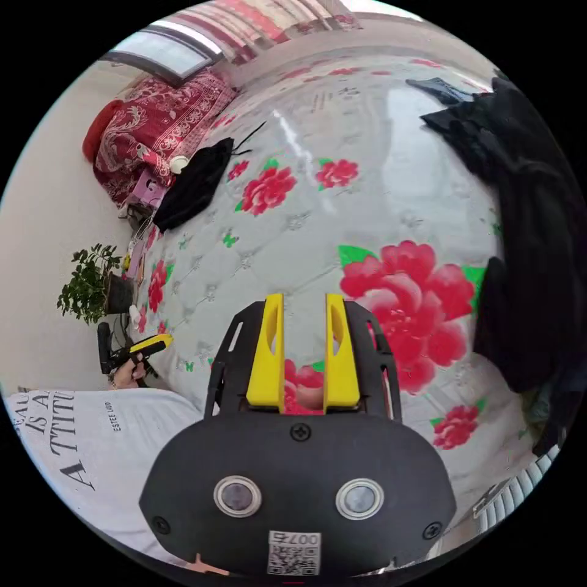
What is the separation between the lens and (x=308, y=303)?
0.294m

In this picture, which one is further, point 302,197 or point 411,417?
point 302,197

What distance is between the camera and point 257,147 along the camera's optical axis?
17.59 inches

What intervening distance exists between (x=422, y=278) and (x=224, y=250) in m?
0.436

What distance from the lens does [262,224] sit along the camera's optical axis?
14.61 inches

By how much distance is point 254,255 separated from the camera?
0.368 m

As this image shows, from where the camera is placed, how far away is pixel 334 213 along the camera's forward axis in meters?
0.293

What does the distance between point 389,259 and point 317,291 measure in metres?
0.129

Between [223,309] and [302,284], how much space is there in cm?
20.9

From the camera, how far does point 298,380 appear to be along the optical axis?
28.3cm

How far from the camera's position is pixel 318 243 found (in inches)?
11.82

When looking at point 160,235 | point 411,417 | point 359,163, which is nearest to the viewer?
point 411,417

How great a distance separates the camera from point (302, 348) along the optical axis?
288mm

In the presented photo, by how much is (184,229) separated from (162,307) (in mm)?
322

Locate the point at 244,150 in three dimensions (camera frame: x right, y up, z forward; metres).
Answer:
(-0.174, 0.547, 0.480)

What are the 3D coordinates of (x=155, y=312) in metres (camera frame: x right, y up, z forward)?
(-0.592, -0.059, 0.607)

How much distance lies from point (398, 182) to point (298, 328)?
0.331 meters

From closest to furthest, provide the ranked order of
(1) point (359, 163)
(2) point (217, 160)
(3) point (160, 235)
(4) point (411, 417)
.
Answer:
(4) point (411, 417) < (1) point (359, 163) < (2) point (217, 160) < (3) point (160, 235)

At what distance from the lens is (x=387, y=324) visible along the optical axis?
231mm

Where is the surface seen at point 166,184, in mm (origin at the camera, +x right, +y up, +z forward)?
(-845, 767, 817)

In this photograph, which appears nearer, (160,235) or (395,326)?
(395,326)

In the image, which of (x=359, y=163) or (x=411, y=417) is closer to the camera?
(x=411, y=417)

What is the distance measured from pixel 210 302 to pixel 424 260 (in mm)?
467
